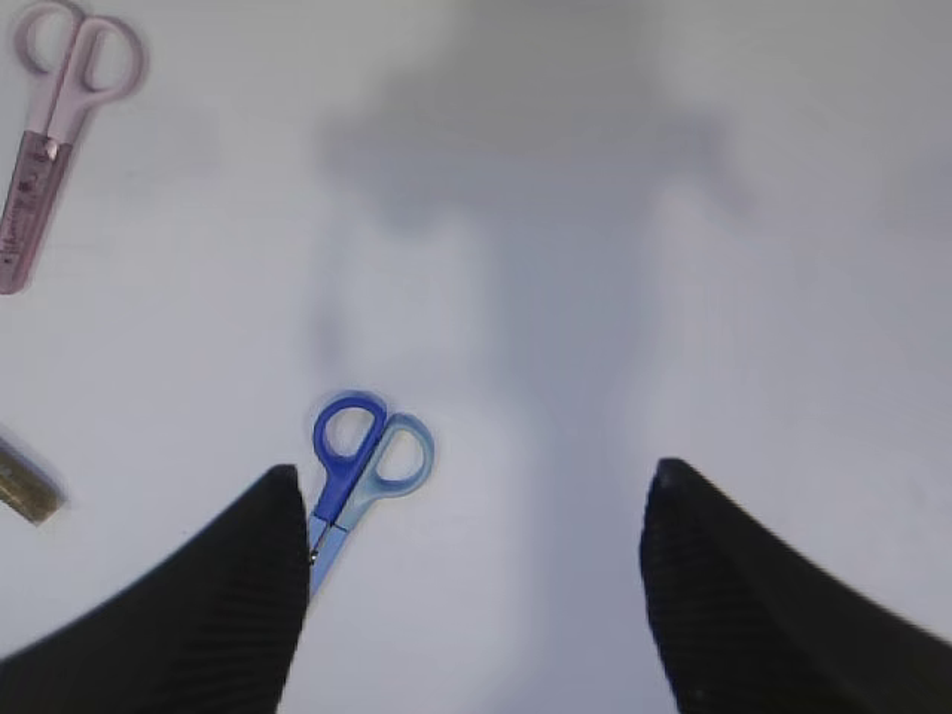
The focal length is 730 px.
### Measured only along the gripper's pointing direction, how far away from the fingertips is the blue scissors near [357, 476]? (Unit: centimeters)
16.2 centimeters.

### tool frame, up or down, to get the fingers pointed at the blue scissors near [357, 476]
Down.

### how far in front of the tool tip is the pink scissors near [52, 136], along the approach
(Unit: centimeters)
21.7 centimeters.

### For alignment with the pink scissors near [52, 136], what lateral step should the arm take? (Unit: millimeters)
170 millimeters to the left.

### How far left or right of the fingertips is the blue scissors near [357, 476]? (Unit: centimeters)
4.7 centimeters to the left.

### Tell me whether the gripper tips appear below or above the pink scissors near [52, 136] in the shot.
Below.

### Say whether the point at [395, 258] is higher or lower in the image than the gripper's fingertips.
Higher.

